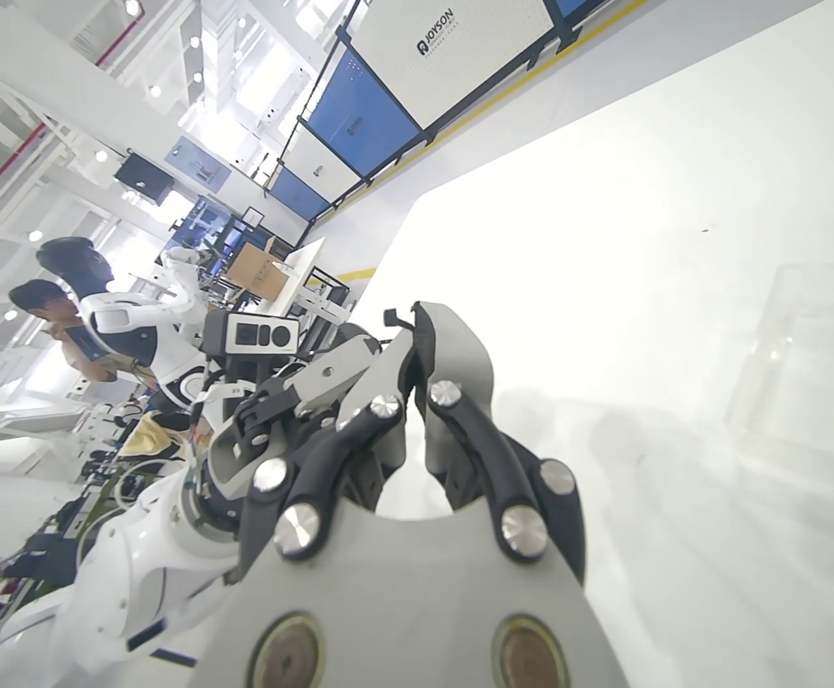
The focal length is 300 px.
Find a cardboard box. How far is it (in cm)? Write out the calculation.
Location: (253, 271)
Endpoints: (248, 290), (270, 254)
Size in pixels = sqrt((270 - 248)^2 + (290 - 254)^2) = 42 px
Physical size ≈ 22.4 cm
Depth = focal length * physical size / size in pixels = 300 * 22.4 / 42 = 160.0 cm
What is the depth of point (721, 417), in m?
0.173
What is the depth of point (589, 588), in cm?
17.6
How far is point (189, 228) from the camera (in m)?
4.109
